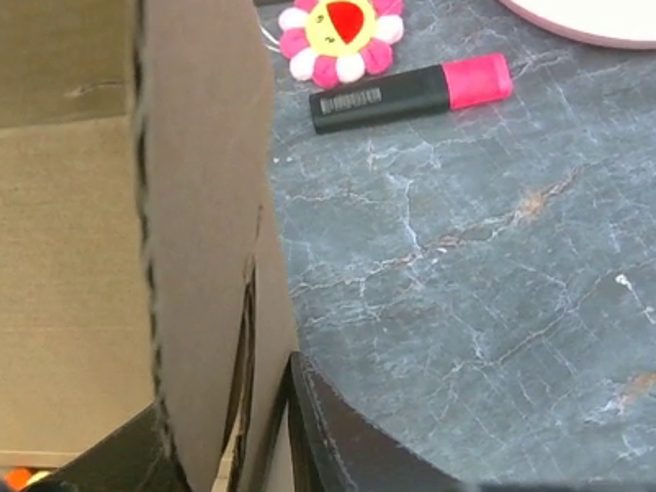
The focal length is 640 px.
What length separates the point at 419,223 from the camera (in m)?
0.337

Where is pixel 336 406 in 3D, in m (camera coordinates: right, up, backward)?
(0.001, -0.027, -0.109)

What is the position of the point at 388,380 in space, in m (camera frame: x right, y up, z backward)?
(0.028, -0.064, -0.306)

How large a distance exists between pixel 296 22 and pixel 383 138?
88 mm

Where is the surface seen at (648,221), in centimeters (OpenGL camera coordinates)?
(15.6, 1.2, -33.1)

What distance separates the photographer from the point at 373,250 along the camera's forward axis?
332 millimetres

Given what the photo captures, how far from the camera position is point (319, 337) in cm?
31.5

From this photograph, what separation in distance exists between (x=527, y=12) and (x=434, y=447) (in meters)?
0.234

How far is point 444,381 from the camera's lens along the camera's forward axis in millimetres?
305

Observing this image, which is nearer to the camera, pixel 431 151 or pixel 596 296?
pixel 596 296

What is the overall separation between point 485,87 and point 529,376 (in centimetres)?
15.1

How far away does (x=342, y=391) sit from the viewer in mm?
305

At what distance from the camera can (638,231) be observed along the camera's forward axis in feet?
1.082

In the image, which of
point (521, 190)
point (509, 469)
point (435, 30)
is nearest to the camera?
point (509, 469)

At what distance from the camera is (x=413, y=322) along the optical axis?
0.317 meters

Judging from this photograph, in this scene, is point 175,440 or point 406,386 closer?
point 175,440

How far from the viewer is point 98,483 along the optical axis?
0.242ft

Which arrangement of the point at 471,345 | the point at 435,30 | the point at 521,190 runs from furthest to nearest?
1. the point at 435,30
2. the point at 521,190
3. the point at 471,345

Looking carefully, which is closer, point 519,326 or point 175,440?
point 175,440

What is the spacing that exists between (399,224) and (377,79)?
0.083m

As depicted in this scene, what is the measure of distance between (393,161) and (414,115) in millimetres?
28

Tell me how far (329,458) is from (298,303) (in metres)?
0.237

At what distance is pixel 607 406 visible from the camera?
0.298 m
